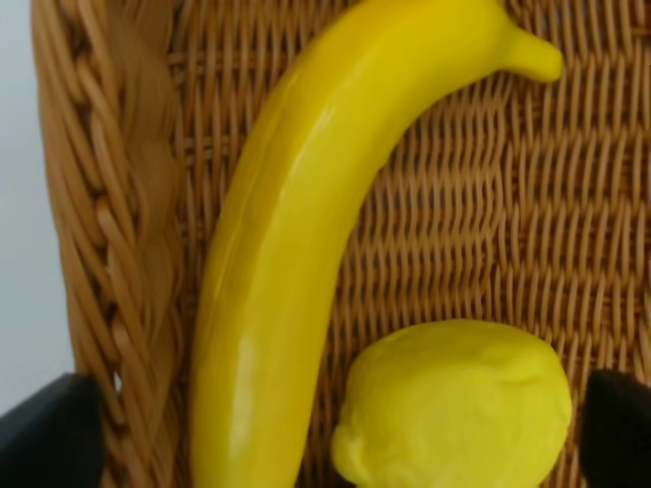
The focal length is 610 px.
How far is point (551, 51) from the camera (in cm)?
20.6
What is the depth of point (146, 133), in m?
0.140
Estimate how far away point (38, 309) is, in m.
0.185
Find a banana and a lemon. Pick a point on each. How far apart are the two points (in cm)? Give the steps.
Banana: at (304, 234), depth ≈ 15.9 cm
Lemon: at (453, 407), depth ≈ 17.5 cm
Gap in the image plane ≈ 6.4 cm
Depth gap = 17.5 - 15.9 = 1.6 cm
Straight-line distance = sqrt(gap in the image plane^2 + depth gap^2) = sqrt(6.4^2 + 1.6^2) = 6.6 cm
